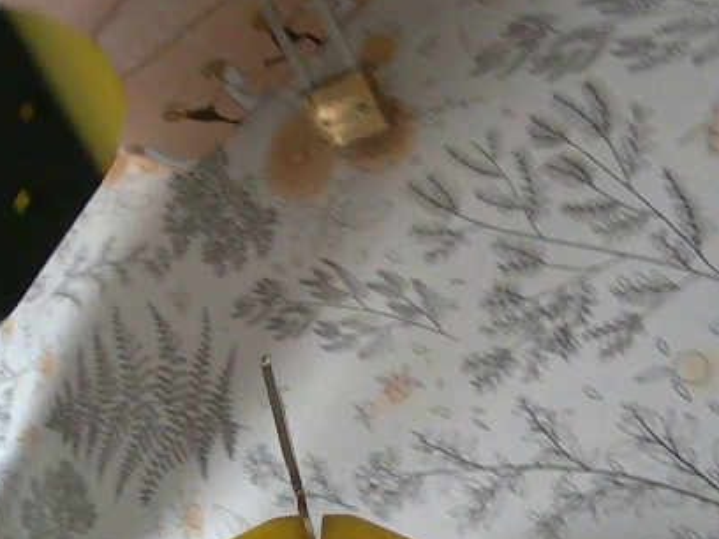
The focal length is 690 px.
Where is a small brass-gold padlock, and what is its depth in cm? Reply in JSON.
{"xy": [344, 106], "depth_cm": 25.9}
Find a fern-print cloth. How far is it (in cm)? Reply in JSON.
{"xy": [564, 340], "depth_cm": 21.3}
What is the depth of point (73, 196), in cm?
13.4
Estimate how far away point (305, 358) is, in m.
0.28
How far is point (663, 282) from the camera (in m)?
0.20
